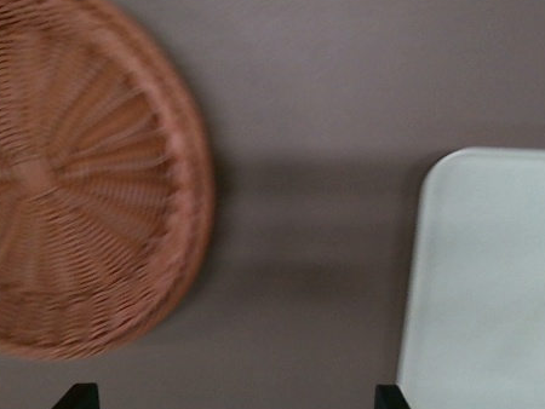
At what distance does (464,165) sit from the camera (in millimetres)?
369

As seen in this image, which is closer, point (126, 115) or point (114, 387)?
point (126, 115)

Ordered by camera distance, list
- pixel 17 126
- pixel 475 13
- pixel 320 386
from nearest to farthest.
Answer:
1. pixel 475 13
2. pixel 17 126
3. pixel 320 386

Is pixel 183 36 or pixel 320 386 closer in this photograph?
pixel 183 36

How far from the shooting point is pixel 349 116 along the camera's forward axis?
1.210 feet

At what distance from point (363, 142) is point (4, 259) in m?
0.32

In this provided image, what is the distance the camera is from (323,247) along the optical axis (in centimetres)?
39.5

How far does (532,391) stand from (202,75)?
1.303ft

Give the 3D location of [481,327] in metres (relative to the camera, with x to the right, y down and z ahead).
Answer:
(0.183, 0.107, 0.401)

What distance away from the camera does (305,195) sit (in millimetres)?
385

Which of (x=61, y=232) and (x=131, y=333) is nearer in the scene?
(x=131, y=333)

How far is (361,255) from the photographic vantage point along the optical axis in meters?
0.39

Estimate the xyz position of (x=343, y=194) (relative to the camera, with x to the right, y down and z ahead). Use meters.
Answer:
(0.058, -0.008, 0.383)

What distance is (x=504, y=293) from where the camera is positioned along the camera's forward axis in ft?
1.29

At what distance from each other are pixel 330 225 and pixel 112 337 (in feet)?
0.65

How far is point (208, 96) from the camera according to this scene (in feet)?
1.22

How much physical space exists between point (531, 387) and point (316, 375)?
195 millimetres

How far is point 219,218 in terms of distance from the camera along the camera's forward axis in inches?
15.50

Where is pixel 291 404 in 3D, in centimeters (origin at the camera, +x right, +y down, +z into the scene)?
(1.8, 19.1, 43.3)

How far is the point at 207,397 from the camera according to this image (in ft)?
1.44

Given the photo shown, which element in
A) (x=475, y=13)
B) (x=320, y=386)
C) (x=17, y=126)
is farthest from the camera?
(x=320, y=386)

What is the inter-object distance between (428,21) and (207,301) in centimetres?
28.6

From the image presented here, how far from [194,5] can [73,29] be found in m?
0.09
